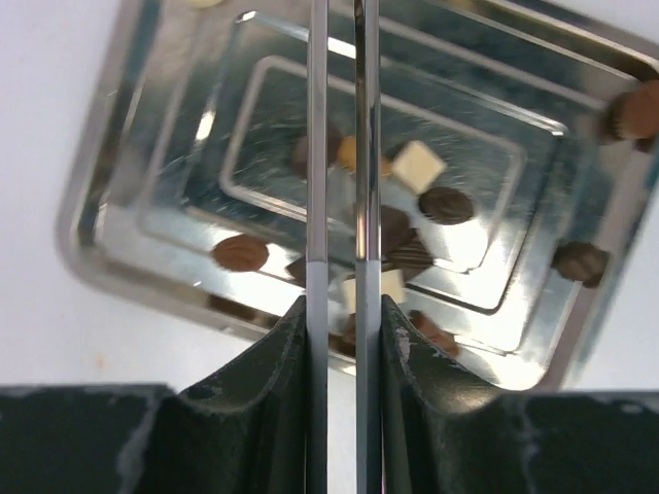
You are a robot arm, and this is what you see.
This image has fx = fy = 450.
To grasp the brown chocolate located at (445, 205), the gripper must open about 2cm.
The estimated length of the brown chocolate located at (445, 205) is 3cm.
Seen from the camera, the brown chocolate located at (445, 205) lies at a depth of 27cm.
